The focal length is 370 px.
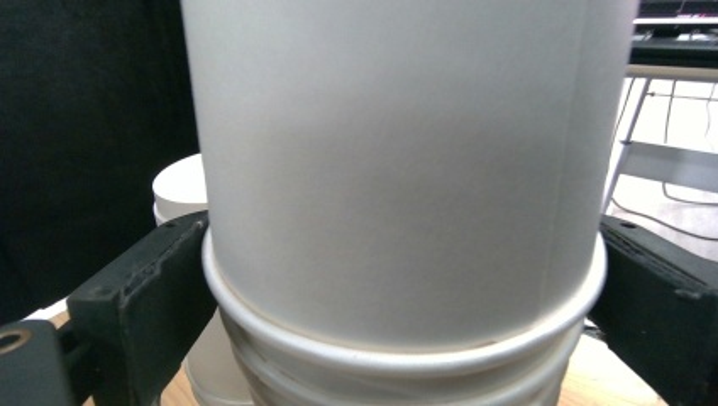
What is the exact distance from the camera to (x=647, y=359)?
6.9cm

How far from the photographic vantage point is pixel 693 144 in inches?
54.45

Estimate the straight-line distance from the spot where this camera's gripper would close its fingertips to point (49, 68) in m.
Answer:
1.146

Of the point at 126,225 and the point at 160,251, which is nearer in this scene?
the point at 160,251

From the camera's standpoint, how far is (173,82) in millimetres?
1128

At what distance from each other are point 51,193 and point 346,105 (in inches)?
48.60

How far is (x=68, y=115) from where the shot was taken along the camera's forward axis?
951 mm

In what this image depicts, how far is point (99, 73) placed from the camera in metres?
0.976

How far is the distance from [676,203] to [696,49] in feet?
4.313

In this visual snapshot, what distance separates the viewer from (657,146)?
4.515 feet

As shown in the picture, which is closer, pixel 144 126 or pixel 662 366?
pixel 662 366

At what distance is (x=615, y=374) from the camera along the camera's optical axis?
0.327m

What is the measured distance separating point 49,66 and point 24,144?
202 millimetres

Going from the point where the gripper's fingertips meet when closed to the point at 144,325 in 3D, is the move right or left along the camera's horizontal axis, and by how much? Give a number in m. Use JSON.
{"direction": "left", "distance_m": 0.045}

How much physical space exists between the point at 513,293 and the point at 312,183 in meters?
0.033

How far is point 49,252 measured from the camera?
1000mm

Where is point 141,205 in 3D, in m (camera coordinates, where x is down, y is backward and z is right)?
(0.010, -1.160, -0.687)

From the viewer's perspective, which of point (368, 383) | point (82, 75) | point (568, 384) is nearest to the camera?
point (368, 383)

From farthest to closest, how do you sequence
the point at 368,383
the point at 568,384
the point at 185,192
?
the point at 568,384 → the point at 185,192 → the point at 368,383

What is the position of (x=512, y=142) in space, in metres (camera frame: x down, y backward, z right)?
(-0.007, -0.045, 0.019)

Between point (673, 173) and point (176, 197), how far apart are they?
1.789m

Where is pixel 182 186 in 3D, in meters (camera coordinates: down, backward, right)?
(-0.006, -0.152, -0.073)

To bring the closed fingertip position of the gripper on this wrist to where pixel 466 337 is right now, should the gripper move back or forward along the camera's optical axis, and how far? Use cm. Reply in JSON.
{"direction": "back", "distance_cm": 6.0}

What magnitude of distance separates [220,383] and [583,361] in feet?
1.063

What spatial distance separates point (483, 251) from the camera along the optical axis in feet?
0.160

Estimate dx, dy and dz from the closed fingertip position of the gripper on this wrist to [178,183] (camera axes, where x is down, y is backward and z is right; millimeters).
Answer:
(-15, -42, -84)

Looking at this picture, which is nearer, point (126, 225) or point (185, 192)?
point (185, 192)
